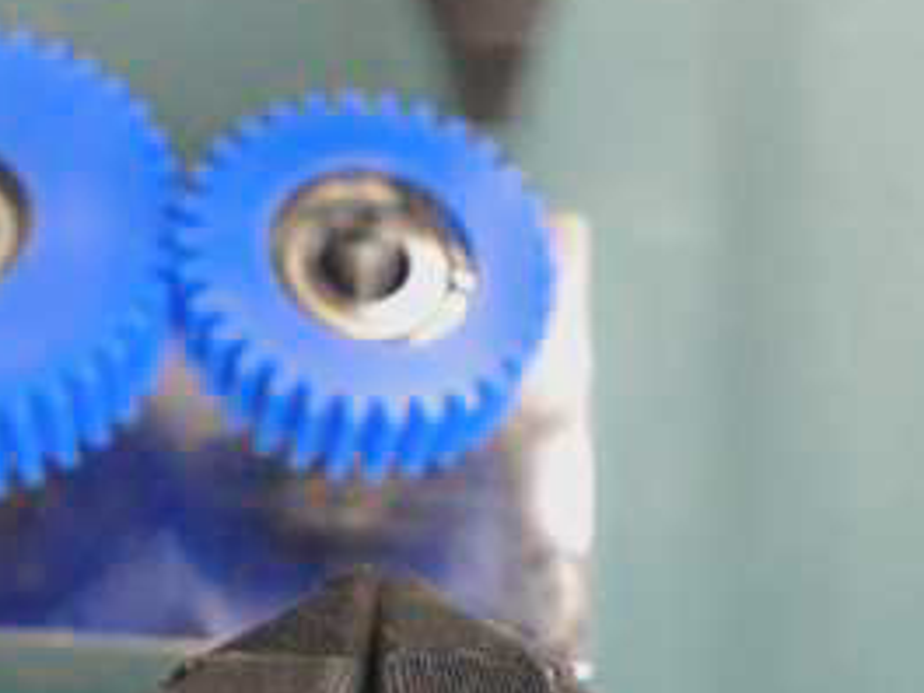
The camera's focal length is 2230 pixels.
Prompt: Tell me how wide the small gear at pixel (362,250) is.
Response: The physical width of the small gear at pixel (362,250) comes out to 5.9 cm.

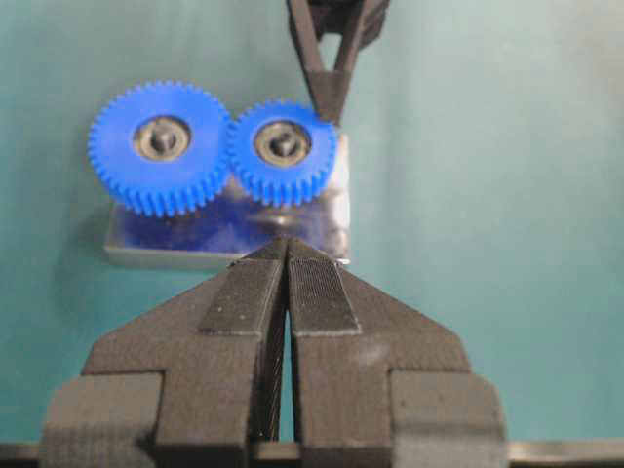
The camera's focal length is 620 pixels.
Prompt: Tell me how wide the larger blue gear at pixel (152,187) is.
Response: The physical width of the larger blue gear at pixel (152,187) comes out to 7.4 cm.

